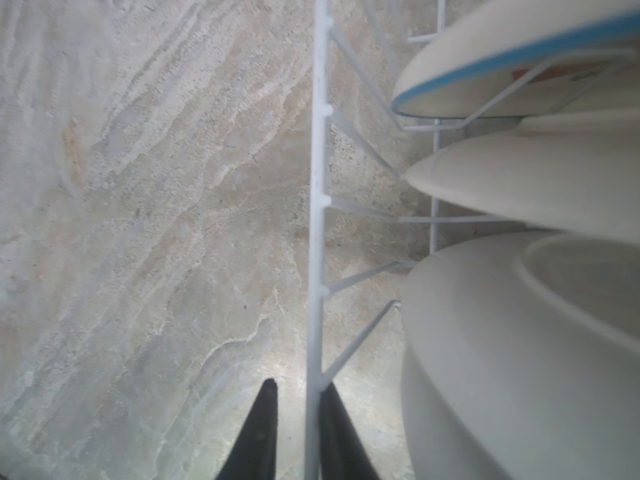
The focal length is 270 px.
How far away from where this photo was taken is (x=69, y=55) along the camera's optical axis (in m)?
0.228

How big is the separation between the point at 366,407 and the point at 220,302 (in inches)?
5.07

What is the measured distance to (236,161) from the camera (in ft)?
0.673

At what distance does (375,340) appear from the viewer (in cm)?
19.0

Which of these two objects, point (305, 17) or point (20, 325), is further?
point (20, 325)

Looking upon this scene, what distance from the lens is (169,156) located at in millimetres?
213

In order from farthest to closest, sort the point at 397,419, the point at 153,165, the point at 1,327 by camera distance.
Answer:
the point at 1,327
the point at 153,165
the point at 397,419

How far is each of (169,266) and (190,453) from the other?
0.143 m

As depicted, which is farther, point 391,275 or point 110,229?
point 110,229

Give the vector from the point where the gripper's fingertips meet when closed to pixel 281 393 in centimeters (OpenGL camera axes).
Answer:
(-2.0, -5.7, -10.6)

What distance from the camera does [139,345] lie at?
216 millimetres

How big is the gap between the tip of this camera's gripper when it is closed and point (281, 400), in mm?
124

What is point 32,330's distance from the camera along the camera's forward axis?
0.232 m

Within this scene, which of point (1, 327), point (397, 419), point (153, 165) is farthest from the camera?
point (1, 327)

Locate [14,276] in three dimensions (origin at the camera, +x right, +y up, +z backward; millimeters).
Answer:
(-298, -33, -236)

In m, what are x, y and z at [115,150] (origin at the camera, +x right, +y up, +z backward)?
(-0.179, 0.074, -0.220)

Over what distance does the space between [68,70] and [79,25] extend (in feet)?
0.127

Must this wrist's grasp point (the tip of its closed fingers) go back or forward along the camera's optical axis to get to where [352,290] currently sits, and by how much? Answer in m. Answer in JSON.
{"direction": "forward", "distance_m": 0.099}

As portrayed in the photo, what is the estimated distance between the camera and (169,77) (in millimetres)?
213

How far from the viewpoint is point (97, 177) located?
0.730ft

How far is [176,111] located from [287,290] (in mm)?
164

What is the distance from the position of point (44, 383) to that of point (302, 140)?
12.41 inches

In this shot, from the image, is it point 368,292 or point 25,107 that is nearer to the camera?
point 368,292

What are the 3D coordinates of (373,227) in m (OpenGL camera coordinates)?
(0.036, 0.008, -0.191)

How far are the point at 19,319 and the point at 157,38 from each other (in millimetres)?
278

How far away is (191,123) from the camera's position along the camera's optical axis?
0.210 metres

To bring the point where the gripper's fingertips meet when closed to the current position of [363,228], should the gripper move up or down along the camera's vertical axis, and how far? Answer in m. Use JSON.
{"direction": "up", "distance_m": 0.058}
